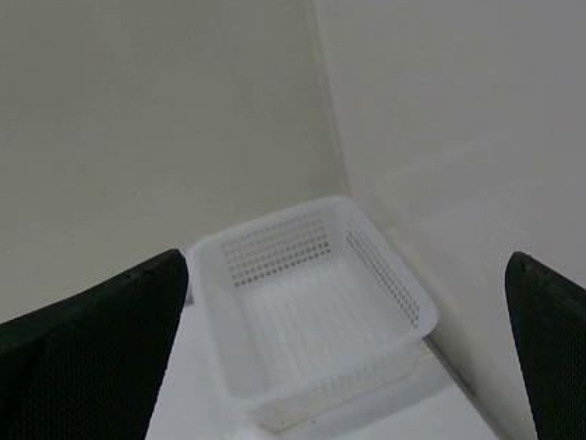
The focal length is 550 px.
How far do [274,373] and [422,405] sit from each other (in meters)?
0.197

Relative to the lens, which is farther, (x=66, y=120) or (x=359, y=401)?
(x=66, y=120)

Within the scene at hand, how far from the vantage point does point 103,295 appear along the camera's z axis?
11.3 centimetres

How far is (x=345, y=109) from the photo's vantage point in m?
0.784

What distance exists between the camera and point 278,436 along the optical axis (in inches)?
25.87

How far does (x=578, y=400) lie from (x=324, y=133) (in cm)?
78.5

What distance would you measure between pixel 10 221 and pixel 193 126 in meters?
0.272

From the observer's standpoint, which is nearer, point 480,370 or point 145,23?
point 480,370

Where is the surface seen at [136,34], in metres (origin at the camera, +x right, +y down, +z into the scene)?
(-0.197, -0.236, 0.712)

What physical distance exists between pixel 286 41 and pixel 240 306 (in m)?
0.396

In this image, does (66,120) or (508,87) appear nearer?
(508,87)

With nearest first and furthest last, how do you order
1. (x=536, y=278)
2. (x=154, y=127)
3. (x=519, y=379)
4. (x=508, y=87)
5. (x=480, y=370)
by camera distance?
(x=536, y=278) → (x=508, y=87) → (x=519, y=379) → (x=480, y=370) → (x=154, y=127)

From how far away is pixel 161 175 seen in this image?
81.6 centimetres

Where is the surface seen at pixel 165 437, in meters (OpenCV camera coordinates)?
(-0.152, 0.263, 0.699)

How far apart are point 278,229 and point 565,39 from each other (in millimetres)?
615

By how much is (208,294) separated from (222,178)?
0.179 metres

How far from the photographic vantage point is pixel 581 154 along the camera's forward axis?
0.337 metres

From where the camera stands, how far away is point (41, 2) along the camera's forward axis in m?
0.668

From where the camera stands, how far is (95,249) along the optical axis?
84.4 cm

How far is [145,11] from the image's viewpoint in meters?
0.702

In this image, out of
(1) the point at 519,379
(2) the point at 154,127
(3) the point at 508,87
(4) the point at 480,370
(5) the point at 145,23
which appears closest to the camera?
(3) the point at 508,87

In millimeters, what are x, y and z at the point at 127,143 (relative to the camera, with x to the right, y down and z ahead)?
(-223, -106, 778)

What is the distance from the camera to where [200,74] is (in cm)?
76.0
